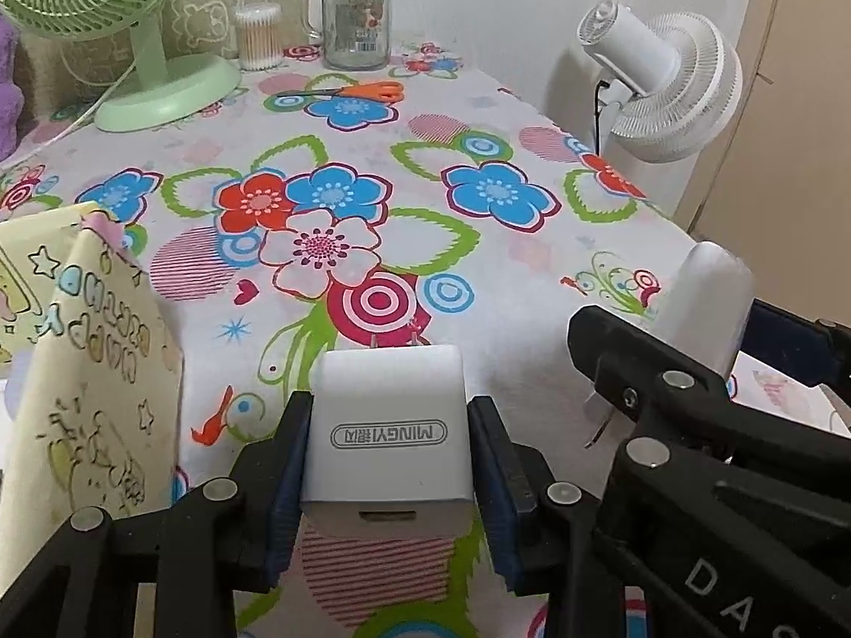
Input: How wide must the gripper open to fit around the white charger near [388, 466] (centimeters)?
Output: Probably around 3.7 cm.
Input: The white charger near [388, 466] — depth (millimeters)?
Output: Around 95 mm.
